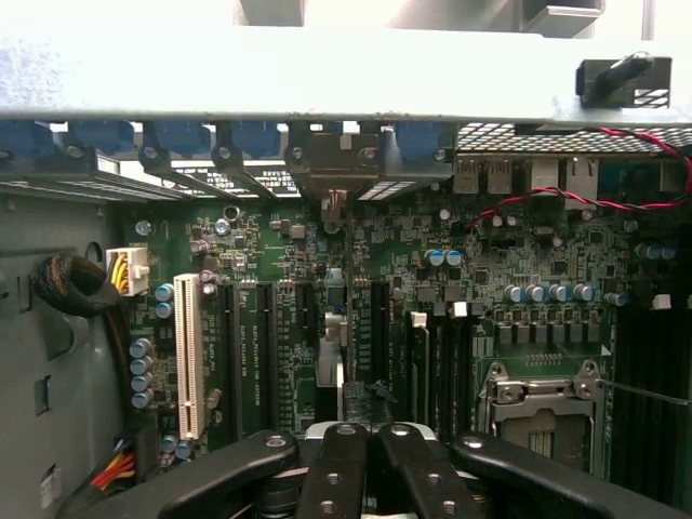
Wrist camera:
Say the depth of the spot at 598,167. Maybe 229 mm.
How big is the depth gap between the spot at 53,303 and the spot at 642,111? Roughly 79 mm.
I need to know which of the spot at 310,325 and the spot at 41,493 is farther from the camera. I think the spot at 310,325.
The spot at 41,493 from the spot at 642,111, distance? Roughly 236 mm in a straight line.
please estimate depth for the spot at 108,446 Roughly 220 mm from the viewpoint.
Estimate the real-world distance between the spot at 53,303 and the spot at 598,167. About 268 mm, straight-line.
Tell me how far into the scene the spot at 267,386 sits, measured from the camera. About 236 mm.
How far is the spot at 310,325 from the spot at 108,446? I'd say 122 mm.
